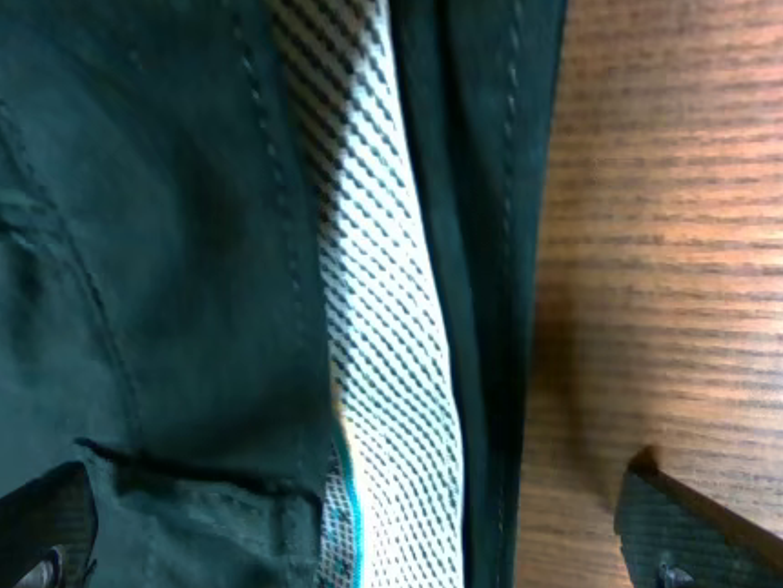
the black garment at [57, 292] side relative to gripper (left/right): left
the dark fabric at [477, 4] offset from gripper (L/R) (cm; positive means right): 1.3
the black garment at [57, 292] range from camera (cm): 10.8
gripper line to the dark fabric at [477, 4], vertical (wrist cam) (cm; positive means down): -7.2
